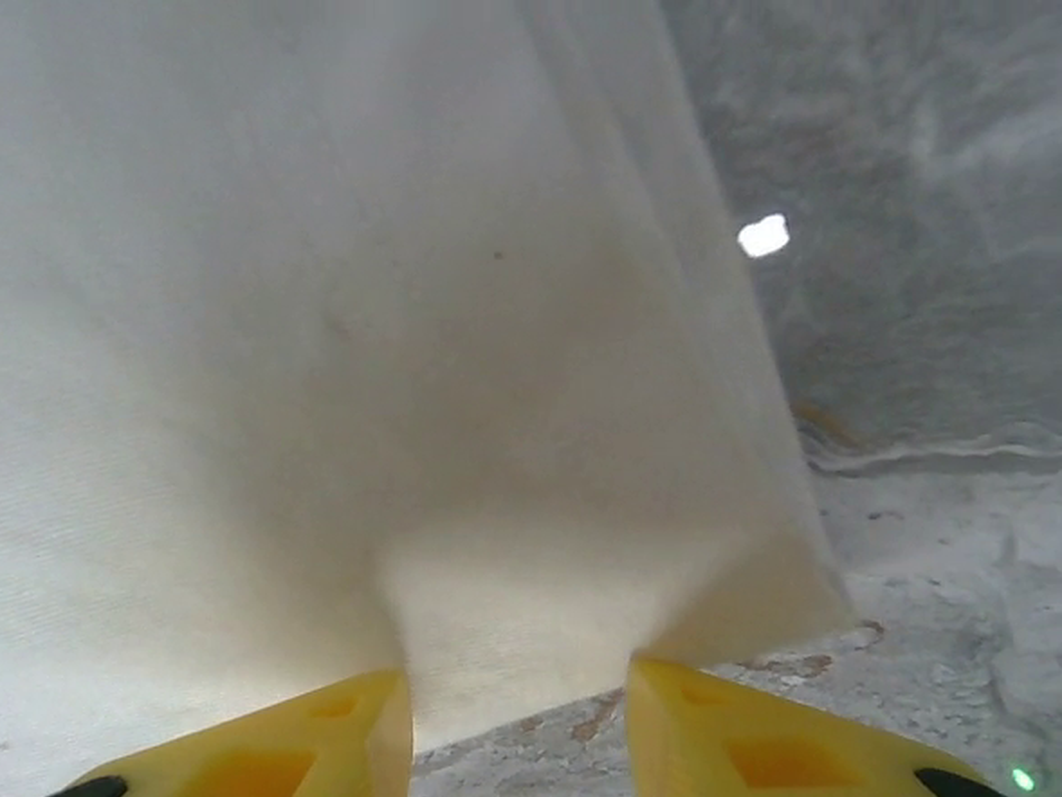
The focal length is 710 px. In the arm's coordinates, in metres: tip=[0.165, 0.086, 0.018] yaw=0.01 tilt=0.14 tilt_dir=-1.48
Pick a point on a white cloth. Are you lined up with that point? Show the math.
White cloth: pixel (350, 350)
Spot straight below the gripper: (517, 645)
Error right in the image ≈ -0.017 m
Error up in the image ≈ 0.048 m
Image right, in the arm's axes = (cos(yaw), sin(yaw)) = (cos(0.01), sin(0.01)) = (1.000, 0.010)
Image up, in the arm's axes = (-sin(yaw), cos(yaw)) = (-0.010, 1.000)
Move = error right · image right + error up · image up = -0.017 · (1.000, 0.010) + 0.048 · (-0.010, 1.000) = (-0.017, 0.048) m
Target = tip + move = (0.165, 0.086) + (-0.017, 0.048) = (0.148, 0.134) m
Length of the move = √((-0.017)² + 0.048²) = 0.051 m
Lined up (within 0.02 m)? 0.051 ≥ 0.02, so no
